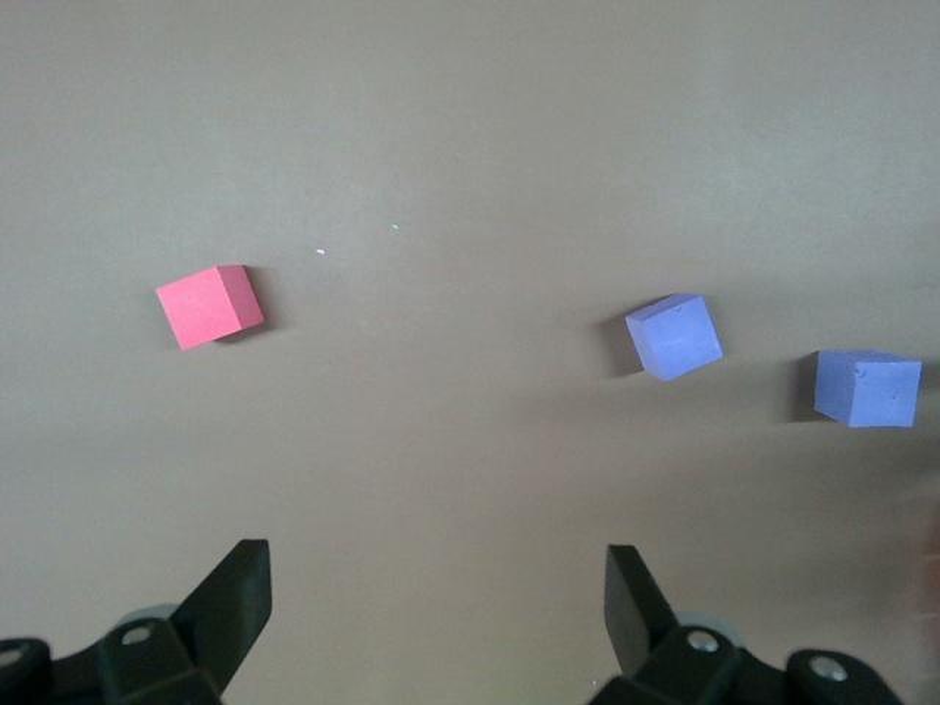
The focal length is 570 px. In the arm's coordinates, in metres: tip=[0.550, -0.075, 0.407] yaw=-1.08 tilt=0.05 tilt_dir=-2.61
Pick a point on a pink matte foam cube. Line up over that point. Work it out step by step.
Pink matte foam cube: at (210, 304)
Going straight down, the gripper lands at: (463, 363)
Offset right in the image ≈ -0.224 m
Offset up in the image ≈ 0.065 m
Image right, in the arm's axes = (cos(yaw), sin(yaw)) = (cos(-1.08), sin(-1.08)) = (0.471, -0.882)
Image up, in the arm's axes = (-sin(yaw), cos(yaw)) = (0.882, 0.471)
Move = offset right * image right + offset up * image up = -0.224 * (0.471, -0.882) + 0.065 * (0.882, 0.471) = (-0.048, 0.228) m
Target = tip + move = (0.550, -0.075) + (-0.048, 0.228) = (0.502, 0.153) m
Length of the move = sqrt((-0.048)^2 + 0.228^2) = 0.233 m
Lined up already (within 0.02 m)? 0.233 >= 0.02, so no
